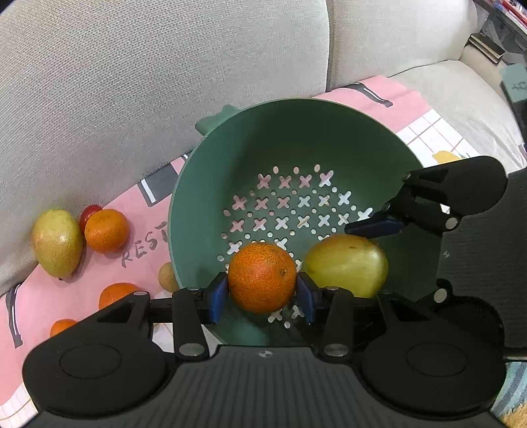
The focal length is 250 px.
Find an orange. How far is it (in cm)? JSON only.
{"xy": [261, 277], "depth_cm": 12.2}
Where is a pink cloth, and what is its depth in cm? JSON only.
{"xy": [98, 273], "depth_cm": 18.1}
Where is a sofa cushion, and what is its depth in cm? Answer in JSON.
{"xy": [131, 82], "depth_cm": 16.1}
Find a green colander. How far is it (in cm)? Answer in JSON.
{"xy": [329, 131], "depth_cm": 19.3}
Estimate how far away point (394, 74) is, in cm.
36.8
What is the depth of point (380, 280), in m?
0.145
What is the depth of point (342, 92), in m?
0.298
